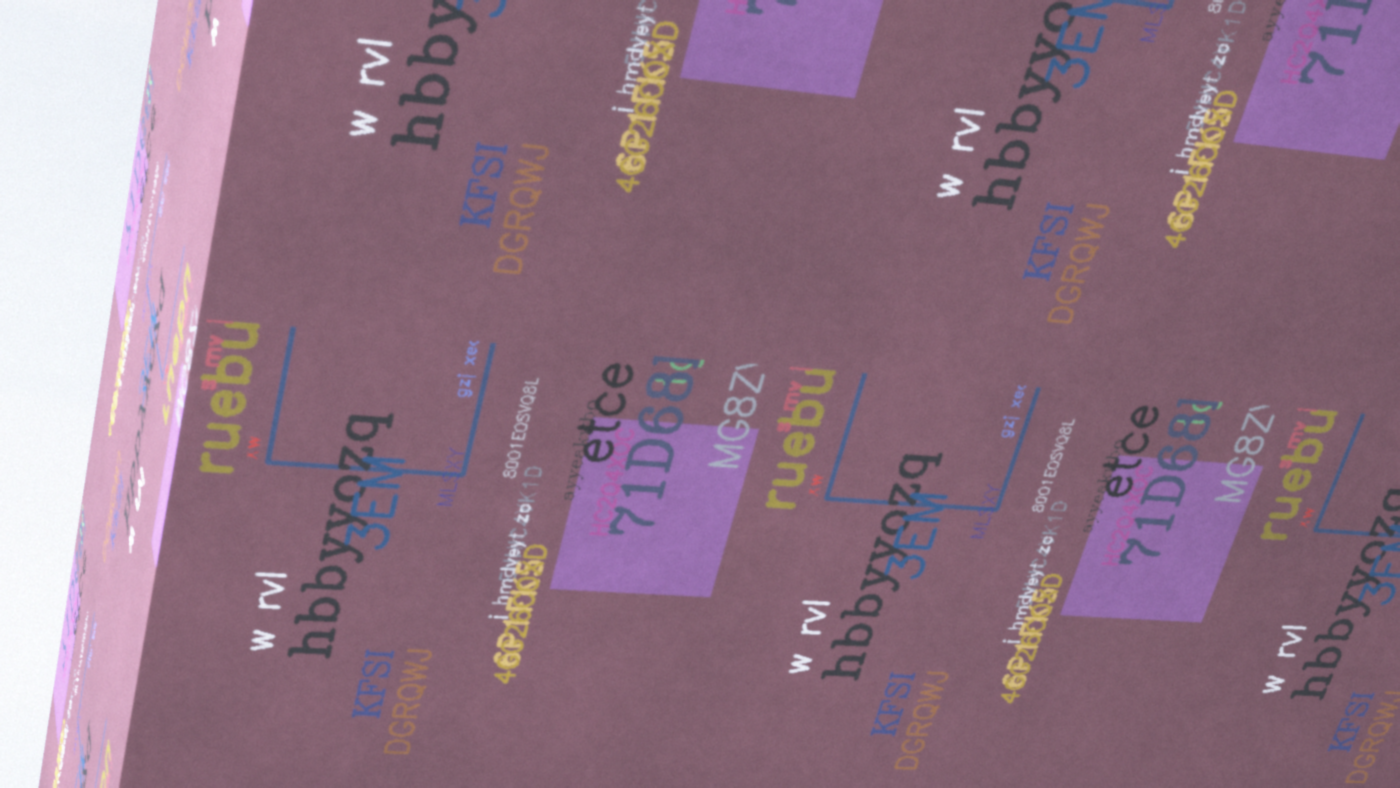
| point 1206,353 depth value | 309 millimetres |
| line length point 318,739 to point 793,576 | 56 millimetres |
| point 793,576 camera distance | 311 millimetres |
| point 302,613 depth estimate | 297 millimetres |
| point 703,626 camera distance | 312 millimetres |
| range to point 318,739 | 307 millimetres |
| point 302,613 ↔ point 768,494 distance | 52 millimetres |
